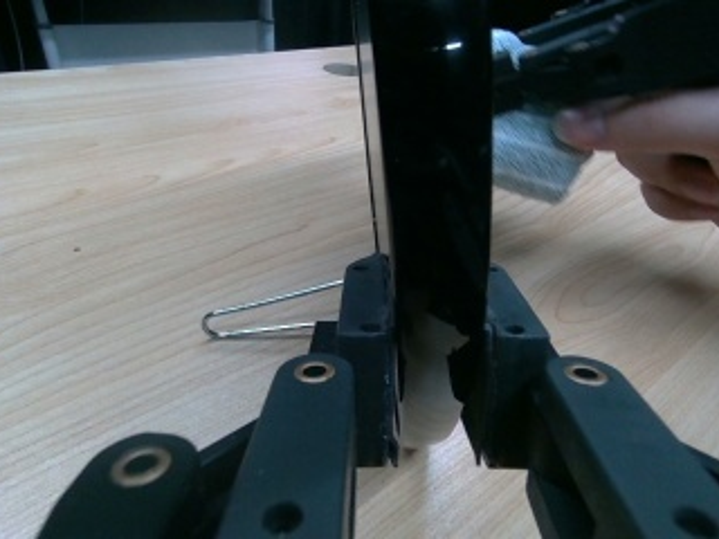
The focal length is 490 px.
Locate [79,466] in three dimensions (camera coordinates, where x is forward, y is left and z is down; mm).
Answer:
(153, 87, 61)

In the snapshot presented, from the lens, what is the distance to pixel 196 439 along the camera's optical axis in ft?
0.54

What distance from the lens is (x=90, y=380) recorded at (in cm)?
17.8

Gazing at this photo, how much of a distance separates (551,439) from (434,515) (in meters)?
0.10

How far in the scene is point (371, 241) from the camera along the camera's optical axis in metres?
0.27

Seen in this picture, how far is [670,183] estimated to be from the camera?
0.697ft

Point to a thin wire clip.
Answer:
(268, 311)

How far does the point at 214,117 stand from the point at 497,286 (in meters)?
0.34

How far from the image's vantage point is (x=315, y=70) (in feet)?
1.69

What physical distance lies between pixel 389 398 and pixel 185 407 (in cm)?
11.8

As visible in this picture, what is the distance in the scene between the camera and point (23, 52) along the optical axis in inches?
58.12

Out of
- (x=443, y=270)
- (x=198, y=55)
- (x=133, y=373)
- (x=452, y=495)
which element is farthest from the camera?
(x=198, y=55)

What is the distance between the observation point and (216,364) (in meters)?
0.19

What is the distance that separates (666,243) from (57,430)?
0.32 metres

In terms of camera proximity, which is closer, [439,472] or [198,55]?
[439,472]

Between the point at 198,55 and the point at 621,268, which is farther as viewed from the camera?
the point at 198,55

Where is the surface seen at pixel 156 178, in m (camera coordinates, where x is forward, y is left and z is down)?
(0.300, 0.123, -0.055)

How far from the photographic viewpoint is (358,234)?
0.885ft
